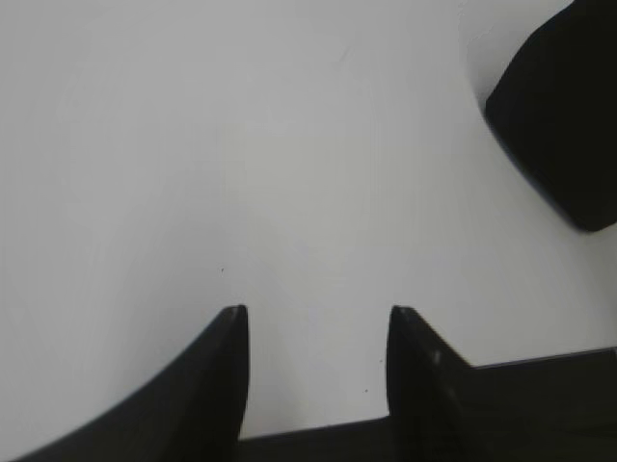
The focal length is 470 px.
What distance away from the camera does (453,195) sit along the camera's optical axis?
0.435 meters

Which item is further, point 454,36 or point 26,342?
point 454,36

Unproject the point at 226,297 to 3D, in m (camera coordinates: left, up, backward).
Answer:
(0.066, -0.066, -0.377)

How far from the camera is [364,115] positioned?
0.483 meters

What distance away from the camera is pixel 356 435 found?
33.1cm

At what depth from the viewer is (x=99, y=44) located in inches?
20.40

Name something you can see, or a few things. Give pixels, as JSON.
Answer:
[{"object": "bag", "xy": [560, 126]}]

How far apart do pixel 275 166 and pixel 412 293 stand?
0.170 metres

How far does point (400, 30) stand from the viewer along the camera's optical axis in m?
0.551

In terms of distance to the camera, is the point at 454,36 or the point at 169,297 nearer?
the point at 169,297

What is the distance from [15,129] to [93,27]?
0.509 ft

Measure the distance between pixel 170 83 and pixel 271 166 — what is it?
0.149 metres

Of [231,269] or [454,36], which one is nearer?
[231,269]

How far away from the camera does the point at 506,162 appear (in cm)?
45.7

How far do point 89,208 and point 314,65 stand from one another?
0.892 ft

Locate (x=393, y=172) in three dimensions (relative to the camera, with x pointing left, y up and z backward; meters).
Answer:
(-0.080, 0.040, -0.447)

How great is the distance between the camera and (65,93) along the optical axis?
47.9cm

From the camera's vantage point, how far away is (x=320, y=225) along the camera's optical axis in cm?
41.4
